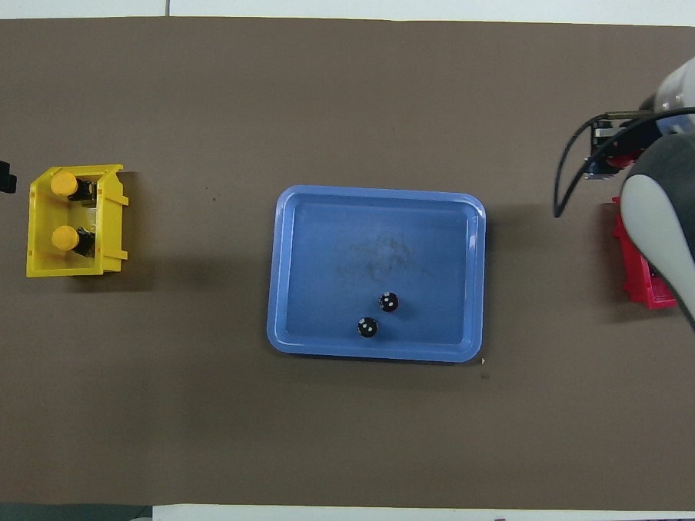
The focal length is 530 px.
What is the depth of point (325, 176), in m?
0.875
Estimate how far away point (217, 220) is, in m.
0.866
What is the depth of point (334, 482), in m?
0.815
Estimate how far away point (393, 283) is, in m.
0.843
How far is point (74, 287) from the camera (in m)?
0.846
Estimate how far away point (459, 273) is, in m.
0.848
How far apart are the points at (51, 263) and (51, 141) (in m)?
0.220
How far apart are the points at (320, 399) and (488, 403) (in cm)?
26.6
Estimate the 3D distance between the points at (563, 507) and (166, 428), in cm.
62.6
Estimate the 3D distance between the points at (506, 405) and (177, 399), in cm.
51.7
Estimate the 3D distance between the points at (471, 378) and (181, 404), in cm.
45.9
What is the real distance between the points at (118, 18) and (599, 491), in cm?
110.4
